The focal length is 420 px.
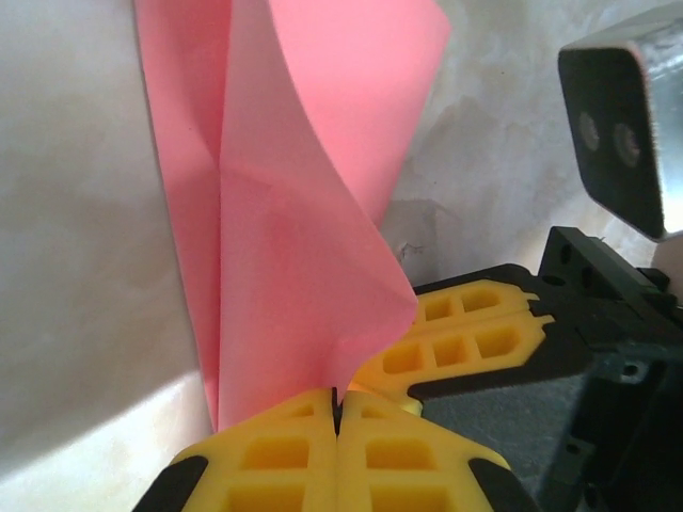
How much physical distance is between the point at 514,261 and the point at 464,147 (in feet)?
0.233

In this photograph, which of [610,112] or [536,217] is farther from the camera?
[536,217]

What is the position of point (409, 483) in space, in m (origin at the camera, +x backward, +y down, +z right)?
(-0.058, 0.031, 0.010)

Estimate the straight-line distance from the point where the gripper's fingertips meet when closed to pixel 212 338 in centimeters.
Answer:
3.5

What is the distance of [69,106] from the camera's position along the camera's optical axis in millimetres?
73

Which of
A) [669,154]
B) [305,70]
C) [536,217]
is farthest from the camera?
[536,217]

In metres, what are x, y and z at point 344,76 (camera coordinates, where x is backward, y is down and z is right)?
(-0.104, -0.046, 0.002)

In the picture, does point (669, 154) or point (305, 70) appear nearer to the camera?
point (669, 154)

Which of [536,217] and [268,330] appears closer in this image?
[268,330]

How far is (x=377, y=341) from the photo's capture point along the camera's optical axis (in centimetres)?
9.3

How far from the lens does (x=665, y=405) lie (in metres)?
0.090

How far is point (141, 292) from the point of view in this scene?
90 millimetres

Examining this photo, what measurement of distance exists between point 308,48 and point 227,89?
2.7 centimetres

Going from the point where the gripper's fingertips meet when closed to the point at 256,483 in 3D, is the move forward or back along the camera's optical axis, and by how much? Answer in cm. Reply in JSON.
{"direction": "back", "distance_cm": 3.5}

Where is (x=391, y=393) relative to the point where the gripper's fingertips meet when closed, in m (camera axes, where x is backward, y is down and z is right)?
(-0.003, -0.004, 0.012)

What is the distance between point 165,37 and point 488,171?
4.79 inches

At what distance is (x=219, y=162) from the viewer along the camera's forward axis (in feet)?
0.286

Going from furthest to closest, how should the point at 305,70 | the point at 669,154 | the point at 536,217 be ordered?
the point at 536,217 > the point at 305,70 > the point at 669,154

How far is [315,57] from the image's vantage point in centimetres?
9.9

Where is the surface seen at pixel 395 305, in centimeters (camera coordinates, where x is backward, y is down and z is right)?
(-9.4, 1.0, 1.4)

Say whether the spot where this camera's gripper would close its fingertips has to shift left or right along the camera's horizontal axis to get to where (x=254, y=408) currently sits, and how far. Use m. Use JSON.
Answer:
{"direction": "left", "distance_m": 0.019}

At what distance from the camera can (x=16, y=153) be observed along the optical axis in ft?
0.231

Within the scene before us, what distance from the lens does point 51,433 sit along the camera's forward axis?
0.282 feet

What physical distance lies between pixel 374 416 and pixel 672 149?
2.91 inches

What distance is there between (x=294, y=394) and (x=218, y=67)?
0.232ft

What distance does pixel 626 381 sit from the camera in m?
0.089

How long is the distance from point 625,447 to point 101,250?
123 mm
